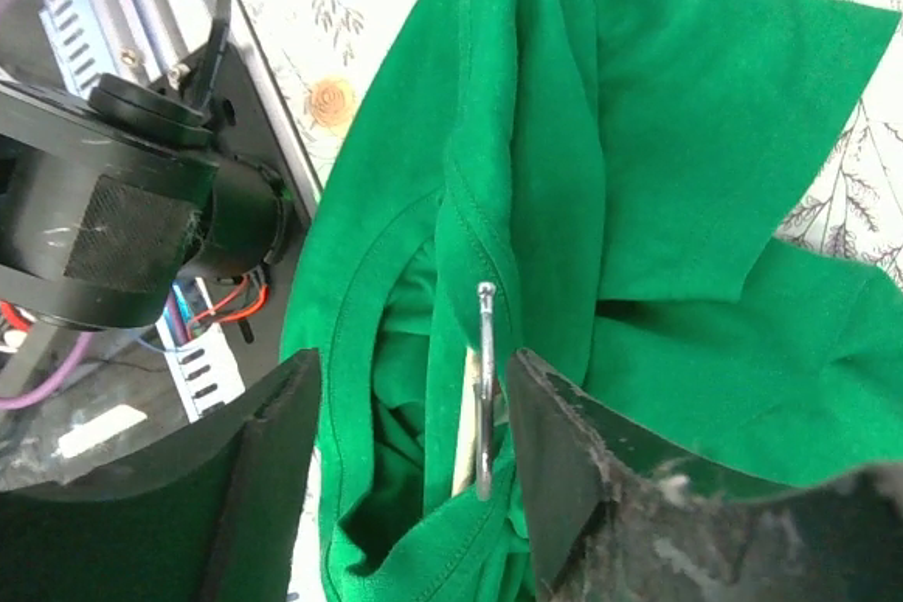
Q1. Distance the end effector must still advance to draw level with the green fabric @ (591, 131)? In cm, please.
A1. 11.2 cm from the fingertips.

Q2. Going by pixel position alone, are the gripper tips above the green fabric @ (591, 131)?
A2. No.

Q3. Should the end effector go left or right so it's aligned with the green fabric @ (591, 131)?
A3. Right for the green fabric @ (591, 131).

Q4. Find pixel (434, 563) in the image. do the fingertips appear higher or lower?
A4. The fingertips are higher in the image.

